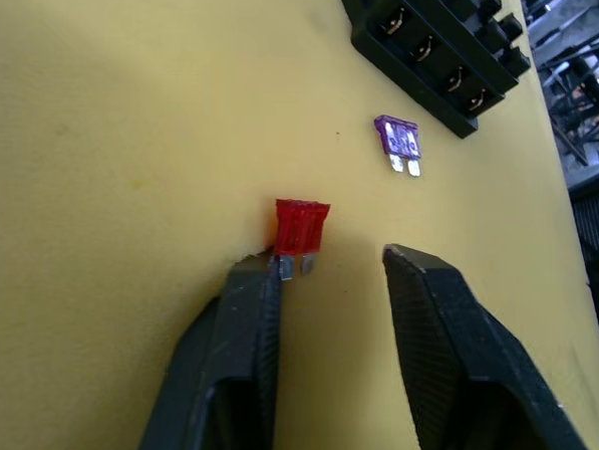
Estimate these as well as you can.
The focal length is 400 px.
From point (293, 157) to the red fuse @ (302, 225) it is 2.2 cm.
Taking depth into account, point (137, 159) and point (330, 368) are 6.1 cm apart.
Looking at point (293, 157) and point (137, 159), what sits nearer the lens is point (137, 159).
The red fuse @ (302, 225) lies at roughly 9.3 cm from the camera.
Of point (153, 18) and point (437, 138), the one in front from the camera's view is point (153, 18).
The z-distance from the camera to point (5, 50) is 7.2 cm.
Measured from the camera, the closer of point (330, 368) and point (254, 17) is point (330, 368).
